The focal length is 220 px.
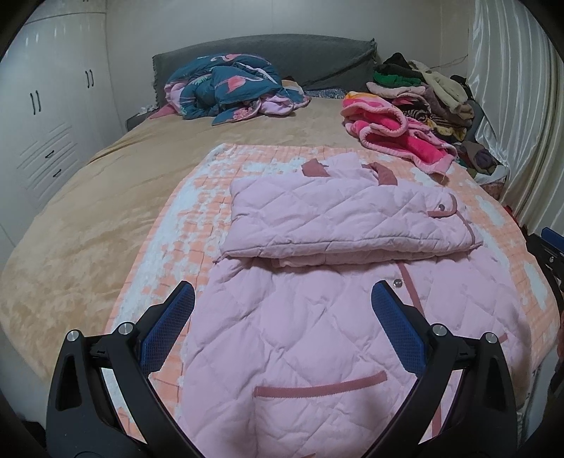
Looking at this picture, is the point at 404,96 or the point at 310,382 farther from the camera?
the point at 404,96

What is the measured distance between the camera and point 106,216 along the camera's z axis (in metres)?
0.46

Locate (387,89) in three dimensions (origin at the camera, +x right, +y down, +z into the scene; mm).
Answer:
(862, -1096, 1363)

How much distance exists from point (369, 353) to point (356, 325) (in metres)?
0.04

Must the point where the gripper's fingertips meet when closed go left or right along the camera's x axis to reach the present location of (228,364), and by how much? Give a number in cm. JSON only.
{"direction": "left", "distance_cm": 5.7}

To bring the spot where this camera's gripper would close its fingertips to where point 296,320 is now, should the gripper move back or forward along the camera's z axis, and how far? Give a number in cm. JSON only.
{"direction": "forward", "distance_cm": 10.8}

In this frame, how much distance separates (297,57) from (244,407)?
2.17 m

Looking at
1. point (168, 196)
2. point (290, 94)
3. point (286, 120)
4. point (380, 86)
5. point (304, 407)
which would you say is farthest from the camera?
point (380, 86)

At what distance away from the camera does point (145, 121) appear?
137.5cm

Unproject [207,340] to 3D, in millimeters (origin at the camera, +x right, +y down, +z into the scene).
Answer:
(-85, 133, 214)

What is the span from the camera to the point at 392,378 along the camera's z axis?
174mm

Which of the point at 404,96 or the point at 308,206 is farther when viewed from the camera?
the point at 404,96

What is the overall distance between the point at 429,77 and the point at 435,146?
1.20 metres

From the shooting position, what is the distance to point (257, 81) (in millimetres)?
1021

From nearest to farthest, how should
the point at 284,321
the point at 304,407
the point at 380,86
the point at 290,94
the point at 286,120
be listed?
the point at 304,407 < the point at 284,321 < the point at 286,120 < the point at 290,94 < the point at 380,86

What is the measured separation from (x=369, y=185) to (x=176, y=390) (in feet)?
1.46

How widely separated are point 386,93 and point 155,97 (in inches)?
85.28

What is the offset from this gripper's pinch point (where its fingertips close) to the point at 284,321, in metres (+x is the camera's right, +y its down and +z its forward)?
(0.003, 0.080, 0.108)

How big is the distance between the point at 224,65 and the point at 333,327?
154.8 cm

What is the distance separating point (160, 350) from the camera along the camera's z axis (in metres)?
0.07

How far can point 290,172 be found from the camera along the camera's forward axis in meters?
0.56

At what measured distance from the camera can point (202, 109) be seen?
1.20 meters

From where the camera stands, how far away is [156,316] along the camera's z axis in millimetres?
76

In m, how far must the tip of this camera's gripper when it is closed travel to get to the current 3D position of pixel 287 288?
0.15

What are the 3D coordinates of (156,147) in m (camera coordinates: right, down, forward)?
(-0.587, -0.361, 0.847)

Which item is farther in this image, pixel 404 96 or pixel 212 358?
pixel 404 96

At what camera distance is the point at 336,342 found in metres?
0.21
